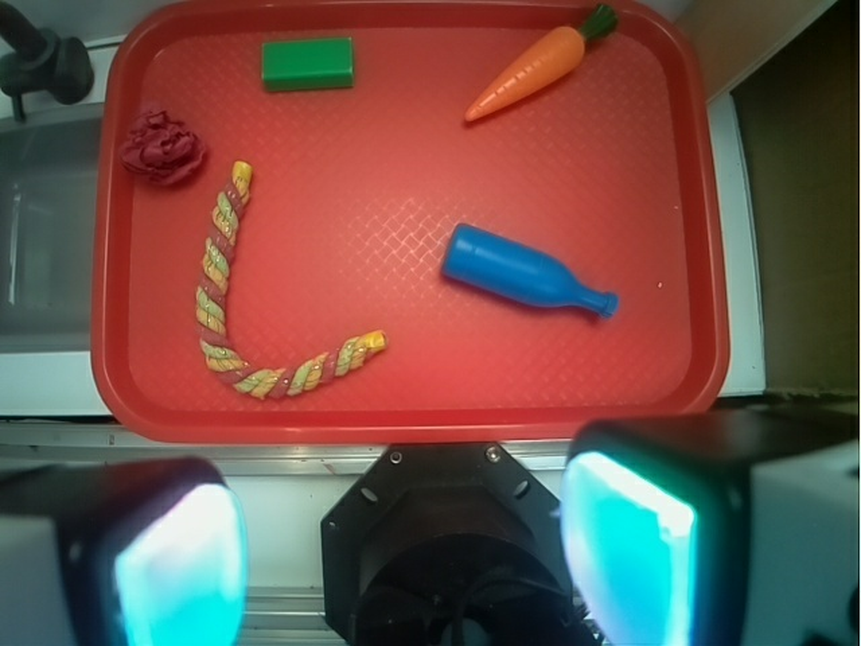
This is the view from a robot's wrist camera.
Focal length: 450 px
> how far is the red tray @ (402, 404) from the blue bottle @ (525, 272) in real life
approximately 107 millimeters
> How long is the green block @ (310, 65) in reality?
approximately 59 millimeters
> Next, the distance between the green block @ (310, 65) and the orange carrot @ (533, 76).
approximately 140 millimeters
